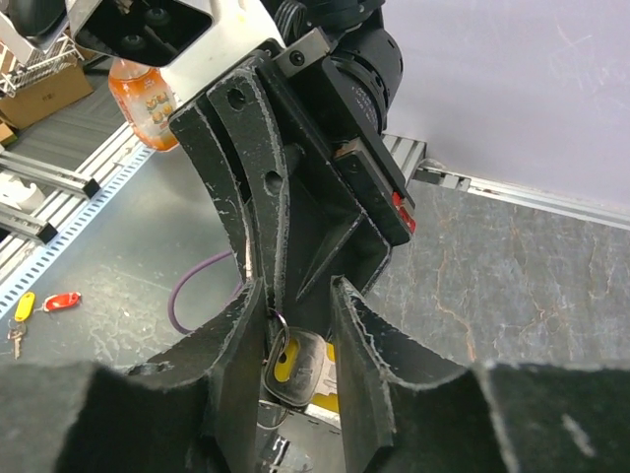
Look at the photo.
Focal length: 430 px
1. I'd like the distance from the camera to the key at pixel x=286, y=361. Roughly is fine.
around 150mm
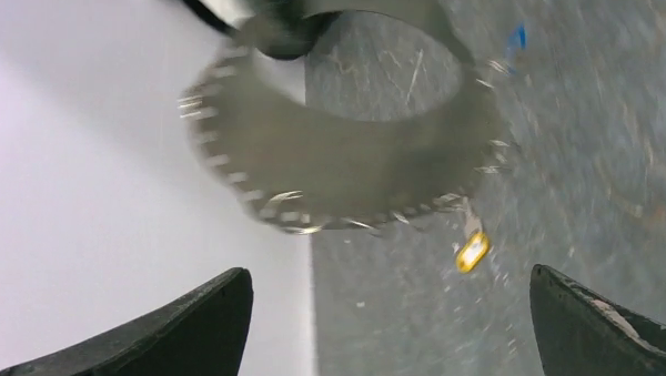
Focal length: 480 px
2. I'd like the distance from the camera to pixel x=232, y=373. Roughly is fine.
around 136mm
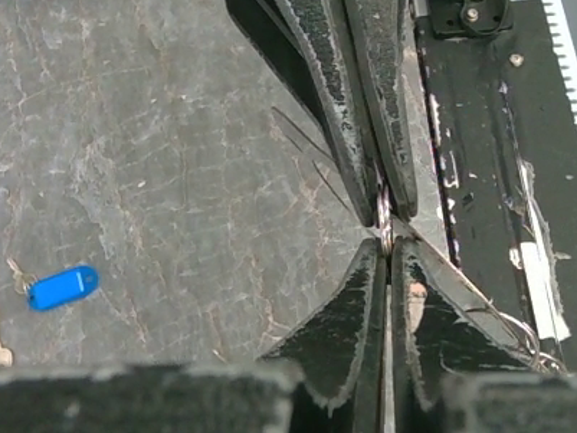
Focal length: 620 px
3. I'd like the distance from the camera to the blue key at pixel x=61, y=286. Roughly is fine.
around 473mm
